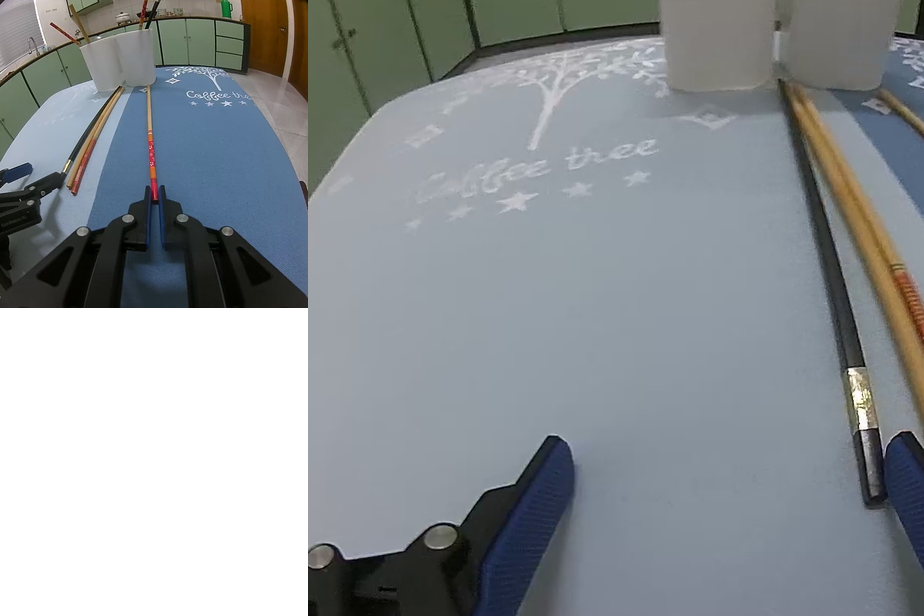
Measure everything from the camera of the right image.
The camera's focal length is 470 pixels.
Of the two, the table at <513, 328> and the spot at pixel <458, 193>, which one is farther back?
the spot at pixel <458, 193>
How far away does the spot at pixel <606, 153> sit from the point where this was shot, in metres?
about 0.22 metres
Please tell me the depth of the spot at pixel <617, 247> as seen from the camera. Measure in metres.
about 0.18 metres
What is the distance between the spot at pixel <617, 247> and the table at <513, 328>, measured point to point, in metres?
about 0.05 metres
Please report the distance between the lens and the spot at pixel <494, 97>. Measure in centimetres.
about 30 centimetres
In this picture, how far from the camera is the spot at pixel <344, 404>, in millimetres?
about 156 millimetres
